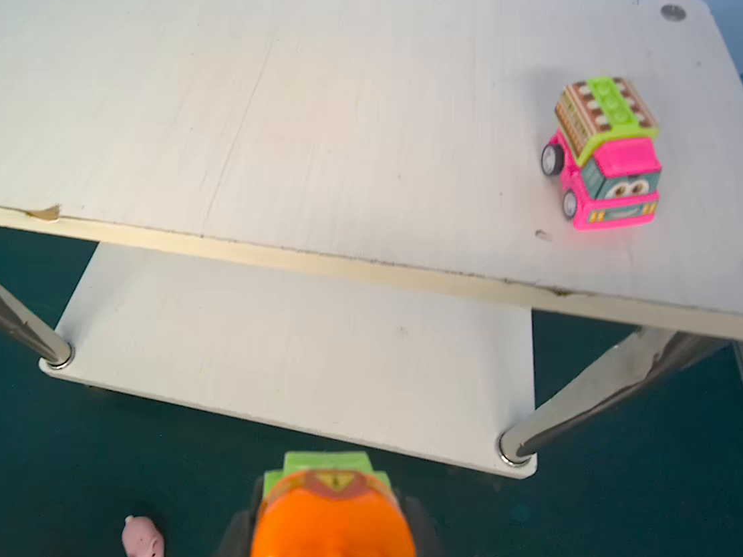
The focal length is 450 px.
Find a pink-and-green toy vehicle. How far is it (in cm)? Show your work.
Pixel: (602, 157)
Opposite edges: (594, 78), (605, 228)
Span in pixels = √((605 - 594)² + (228 - 78)²) = 150 px
Actual span ≈ 5.5 cm
Depth = focal length × actual span / span in pixels = 450 × 5.5 / 150 = 16.5 cm
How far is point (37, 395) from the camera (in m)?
0.536
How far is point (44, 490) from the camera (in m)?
0.482
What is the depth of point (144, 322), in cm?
50.0
